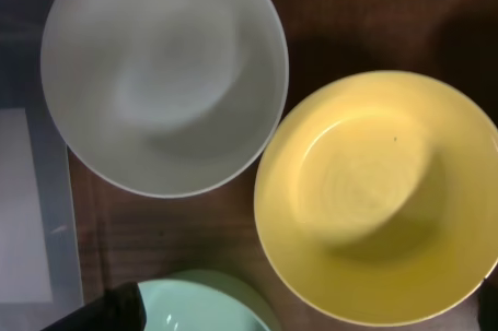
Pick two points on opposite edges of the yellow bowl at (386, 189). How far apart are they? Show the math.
True size ~ 12.0 cm
Opposite edges: (385, 71), (385, 324)
Apparent size = 324 - 71 = 253 px
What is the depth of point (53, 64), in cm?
17.5
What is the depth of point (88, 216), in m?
0.224
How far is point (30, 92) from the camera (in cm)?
21.6
